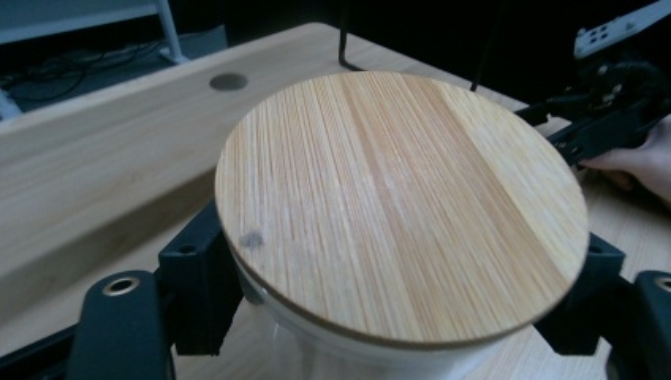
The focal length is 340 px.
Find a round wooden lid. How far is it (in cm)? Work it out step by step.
Location: (401, 201)
Opposite edges: (218, 173), (585, 247)
Apparent span = √((585 - 218)² + (247 - 173)²) = 374 px
Physical span ≈ 7.3 cm
Distance from the camera = focal length × physical span / apparent span = 340 × 7.3 / 374 = 6.6 cm
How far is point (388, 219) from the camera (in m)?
0.07
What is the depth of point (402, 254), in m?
0.06
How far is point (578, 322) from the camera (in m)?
0.08
